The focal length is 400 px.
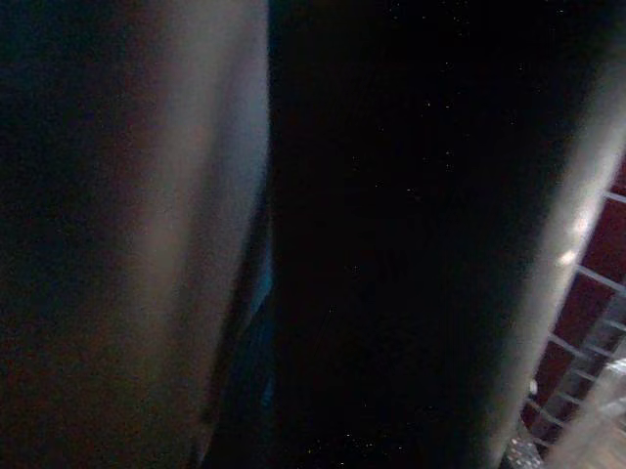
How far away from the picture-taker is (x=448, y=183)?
63 mm

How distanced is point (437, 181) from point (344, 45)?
2.6cm

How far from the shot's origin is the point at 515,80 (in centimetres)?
5.9

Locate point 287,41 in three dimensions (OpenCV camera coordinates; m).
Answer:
(-0.004, -0.029, 0.061)

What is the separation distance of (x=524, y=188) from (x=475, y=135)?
0.038 feet

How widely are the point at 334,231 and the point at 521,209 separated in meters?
0.030

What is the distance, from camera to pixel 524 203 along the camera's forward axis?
0.206 ft

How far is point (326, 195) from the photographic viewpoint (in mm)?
67

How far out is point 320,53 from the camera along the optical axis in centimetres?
6.3

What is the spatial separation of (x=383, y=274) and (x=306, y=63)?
37mm

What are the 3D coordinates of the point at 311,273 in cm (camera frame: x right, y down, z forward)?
(0.0, 0.7, 6.6)

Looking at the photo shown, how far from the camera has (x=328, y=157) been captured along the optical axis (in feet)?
0.217

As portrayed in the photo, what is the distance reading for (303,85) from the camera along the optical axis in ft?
0.211

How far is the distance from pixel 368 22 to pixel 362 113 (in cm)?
1.3

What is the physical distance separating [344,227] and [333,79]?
0.079 feet

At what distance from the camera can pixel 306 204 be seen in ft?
0.218

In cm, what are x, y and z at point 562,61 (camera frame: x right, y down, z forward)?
(3.7, -2.5, 5.8)

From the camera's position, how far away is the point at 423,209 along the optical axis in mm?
65
